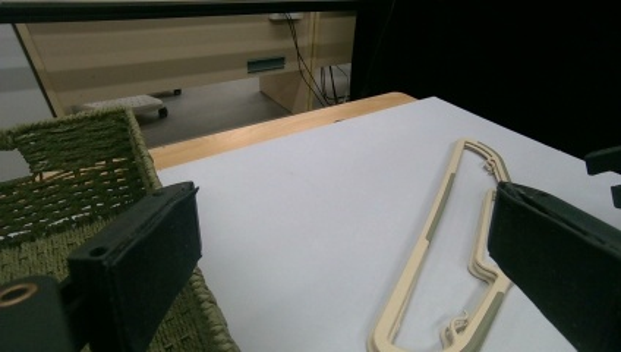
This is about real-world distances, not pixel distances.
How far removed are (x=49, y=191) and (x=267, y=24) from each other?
1373mm

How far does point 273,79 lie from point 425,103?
150.7 cm

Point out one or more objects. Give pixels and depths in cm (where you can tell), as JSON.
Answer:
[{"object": "hanger", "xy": [424, 242]}, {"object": "woven basket", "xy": [75, 167], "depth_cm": 30.6}]

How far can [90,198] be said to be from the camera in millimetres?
329

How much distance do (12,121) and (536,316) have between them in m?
1.517

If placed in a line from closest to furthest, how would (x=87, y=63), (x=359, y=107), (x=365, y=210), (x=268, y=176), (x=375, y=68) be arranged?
(x=365, y=210)
(x=268, y=176)
(x=359, y=107)
(x=87, y=63)
(x=375, y=68)

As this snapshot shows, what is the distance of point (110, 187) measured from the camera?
33.5 cm

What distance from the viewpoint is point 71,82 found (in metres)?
1.176

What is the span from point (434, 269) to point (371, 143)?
0.254 metres

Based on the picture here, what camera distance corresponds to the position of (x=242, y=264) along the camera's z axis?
311 mm

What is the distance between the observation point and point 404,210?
0.395 metres

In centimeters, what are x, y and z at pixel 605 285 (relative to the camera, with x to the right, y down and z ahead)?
(5.6, 2.1, 6.0)

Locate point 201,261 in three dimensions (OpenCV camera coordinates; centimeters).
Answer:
(-10.7, 8.4, 31.1)

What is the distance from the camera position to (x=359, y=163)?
475 millimetres

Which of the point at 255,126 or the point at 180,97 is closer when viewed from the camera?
the point at 255,126

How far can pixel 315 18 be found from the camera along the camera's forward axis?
1577 millimetres

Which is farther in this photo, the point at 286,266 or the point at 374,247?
the point at 374,247

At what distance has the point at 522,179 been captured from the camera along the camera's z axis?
46.6 centimetres
